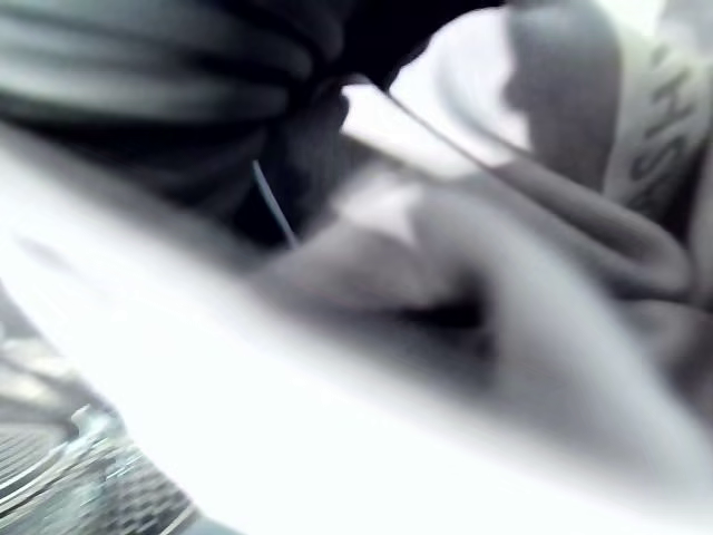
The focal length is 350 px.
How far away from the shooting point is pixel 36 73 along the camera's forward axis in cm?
4.9

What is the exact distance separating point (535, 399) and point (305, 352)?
1.17 inches

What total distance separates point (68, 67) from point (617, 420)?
8.7 centimetres

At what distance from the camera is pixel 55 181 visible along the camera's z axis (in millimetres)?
49

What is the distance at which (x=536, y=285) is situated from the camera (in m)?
0.053

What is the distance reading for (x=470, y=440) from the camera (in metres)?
0.039

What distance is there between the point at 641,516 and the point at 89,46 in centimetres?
8.9

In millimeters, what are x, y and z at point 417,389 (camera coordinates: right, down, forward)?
(9, 13, 43)

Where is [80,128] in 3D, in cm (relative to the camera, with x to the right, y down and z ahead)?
(-4.1, -2.5, 5.6)

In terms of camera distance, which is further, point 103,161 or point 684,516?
point 103,161

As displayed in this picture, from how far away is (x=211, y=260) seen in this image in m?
0.046

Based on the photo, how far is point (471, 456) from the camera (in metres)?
0.039

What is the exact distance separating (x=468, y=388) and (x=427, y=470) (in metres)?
0.012

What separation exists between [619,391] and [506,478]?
21 millimetres

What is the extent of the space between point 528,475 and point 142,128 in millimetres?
76

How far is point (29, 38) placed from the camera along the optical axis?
4.7cm

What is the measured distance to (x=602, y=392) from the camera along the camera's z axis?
1.77 inches

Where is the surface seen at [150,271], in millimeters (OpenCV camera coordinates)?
(-23, -2, 43)

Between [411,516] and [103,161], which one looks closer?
[411,516]

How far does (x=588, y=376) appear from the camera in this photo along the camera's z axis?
0.152ft
